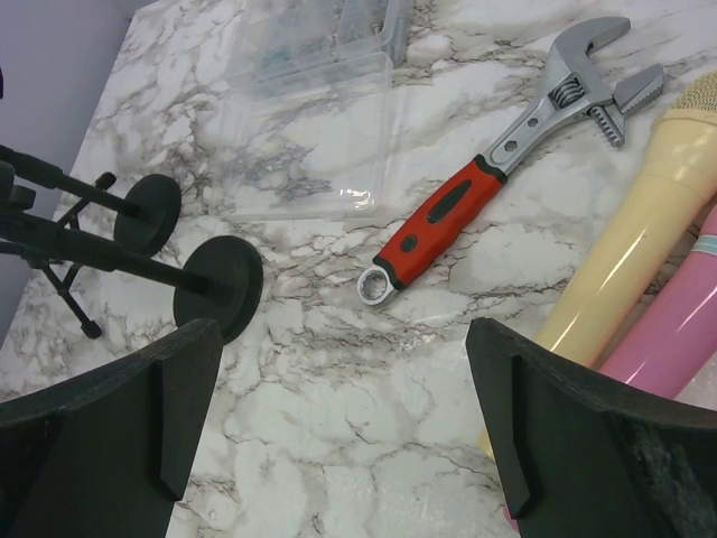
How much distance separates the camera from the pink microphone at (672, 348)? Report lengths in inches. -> 8.0 in
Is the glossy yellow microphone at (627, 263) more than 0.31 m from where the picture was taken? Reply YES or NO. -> NO
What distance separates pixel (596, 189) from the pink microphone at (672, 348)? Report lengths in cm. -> 11.1 cm
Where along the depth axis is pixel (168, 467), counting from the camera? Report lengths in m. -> 0.107 m
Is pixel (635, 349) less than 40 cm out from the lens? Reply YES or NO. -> YES
